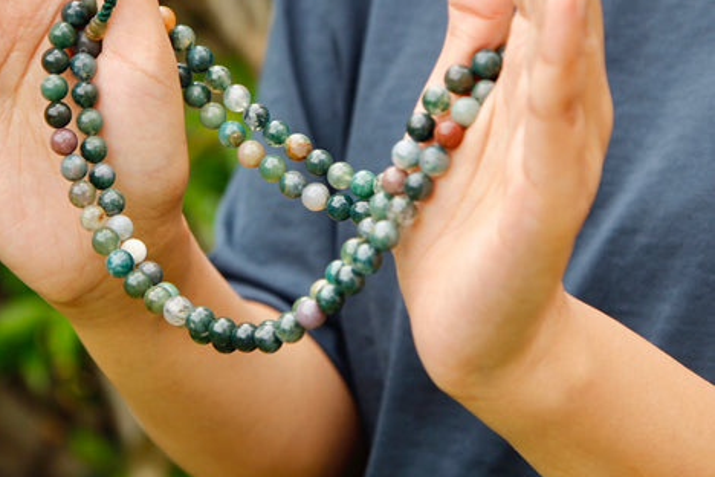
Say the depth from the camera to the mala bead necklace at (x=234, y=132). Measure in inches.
The depth is 15.7 in.
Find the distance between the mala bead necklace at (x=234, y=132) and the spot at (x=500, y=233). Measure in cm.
Roughly 11.3 cm in a straight line.
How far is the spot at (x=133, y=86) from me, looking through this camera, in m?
0.375 m.
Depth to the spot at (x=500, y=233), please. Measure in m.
Estimated at 0.317 m.
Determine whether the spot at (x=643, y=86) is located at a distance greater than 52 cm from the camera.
no
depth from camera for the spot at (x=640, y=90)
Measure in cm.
40.5 cm from the camera.
